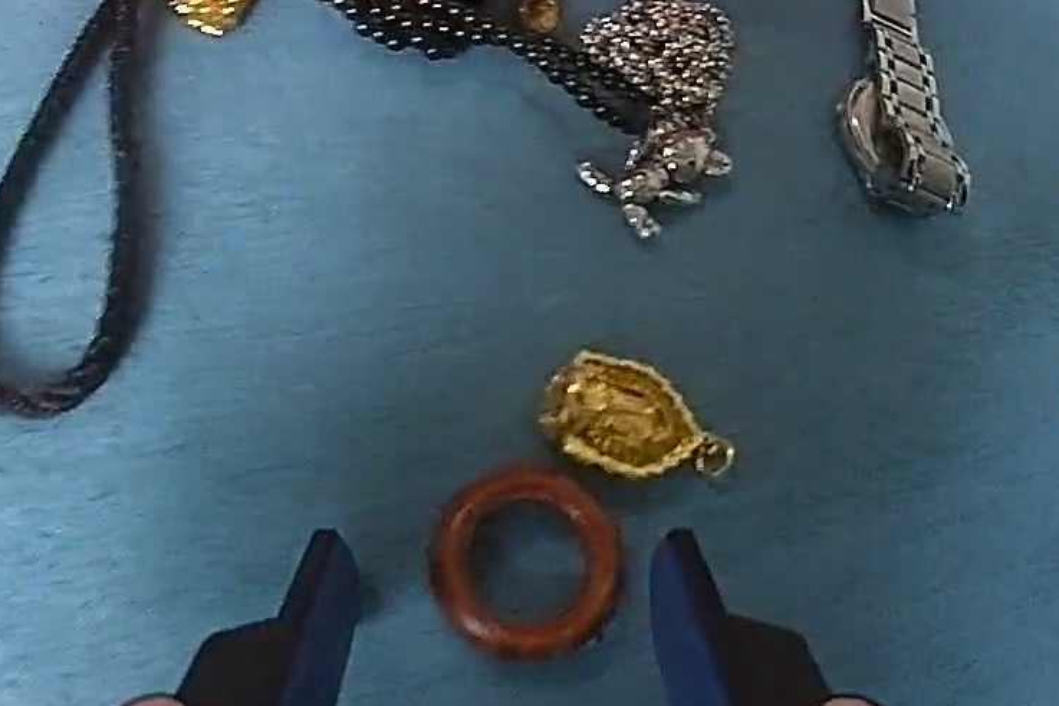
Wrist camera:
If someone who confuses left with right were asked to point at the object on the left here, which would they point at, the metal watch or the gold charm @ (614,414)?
the metal watch
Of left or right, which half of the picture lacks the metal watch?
left
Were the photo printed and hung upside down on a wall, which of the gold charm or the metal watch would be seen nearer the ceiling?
the gold charm
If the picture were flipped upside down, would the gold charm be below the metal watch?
no
